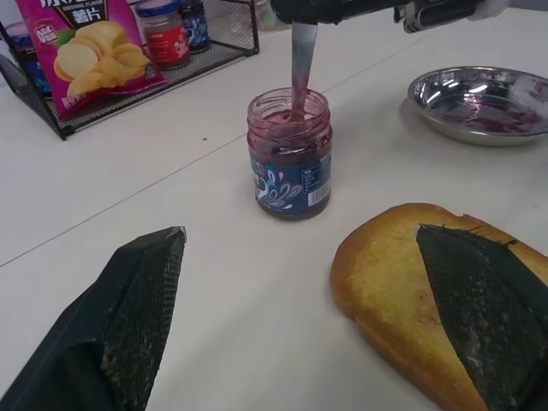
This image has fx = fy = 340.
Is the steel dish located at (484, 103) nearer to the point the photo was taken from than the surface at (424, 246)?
No
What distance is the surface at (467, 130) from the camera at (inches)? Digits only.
10.8
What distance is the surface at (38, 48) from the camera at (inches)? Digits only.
13.5
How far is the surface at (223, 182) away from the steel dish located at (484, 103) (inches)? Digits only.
10.7
